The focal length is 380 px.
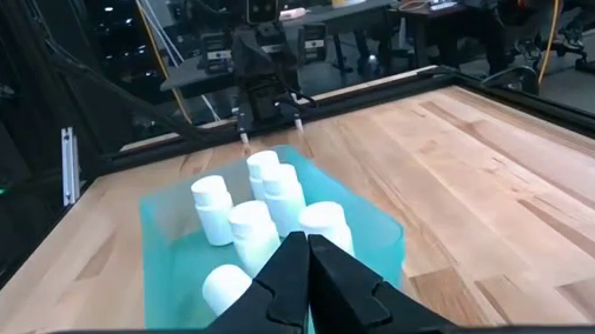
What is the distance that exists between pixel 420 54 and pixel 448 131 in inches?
96.09

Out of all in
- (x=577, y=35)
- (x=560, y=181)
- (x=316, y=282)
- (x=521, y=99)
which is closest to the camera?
(x=316, y=282)

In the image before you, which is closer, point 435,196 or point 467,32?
point 435,196

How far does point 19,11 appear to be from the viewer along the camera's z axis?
0.60 meters

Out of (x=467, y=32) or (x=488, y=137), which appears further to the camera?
(x=467, y=32)

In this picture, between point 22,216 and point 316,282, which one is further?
point 22,216

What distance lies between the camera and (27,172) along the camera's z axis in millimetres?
777

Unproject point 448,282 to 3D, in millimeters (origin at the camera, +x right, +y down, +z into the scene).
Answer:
(118, 92, 301)

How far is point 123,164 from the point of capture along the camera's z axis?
741 millimetres

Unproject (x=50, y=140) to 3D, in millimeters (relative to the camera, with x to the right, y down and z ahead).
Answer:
(-503, -54, 740)

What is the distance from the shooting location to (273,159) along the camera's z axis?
0.42m

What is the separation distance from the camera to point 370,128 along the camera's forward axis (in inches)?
25.51

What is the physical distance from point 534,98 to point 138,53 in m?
3.52

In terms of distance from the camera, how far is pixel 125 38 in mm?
3396

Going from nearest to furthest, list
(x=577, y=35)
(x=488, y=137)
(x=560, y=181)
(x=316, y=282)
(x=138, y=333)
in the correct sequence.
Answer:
1. (x=138, y=333)
2. (x=316, y=282)
3. (x=560, y=181)
4. (x=488, y=137)
5. (x=577, y=35)

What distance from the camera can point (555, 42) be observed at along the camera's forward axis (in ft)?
11.01

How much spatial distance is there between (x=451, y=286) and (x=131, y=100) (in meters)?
0.64

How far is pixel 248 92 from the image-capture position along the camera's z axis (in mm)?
721

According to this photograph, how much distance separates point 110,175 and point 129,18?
10.394ft

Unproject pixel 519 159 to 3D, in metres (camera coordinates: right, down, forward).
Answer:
(0.256, -0.008, 0.453)

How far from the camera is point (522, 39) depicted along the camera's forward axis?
3.03m

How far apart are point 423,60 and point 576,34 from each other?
1521mm

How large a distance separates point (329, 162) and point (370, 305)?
49.5 centimetres
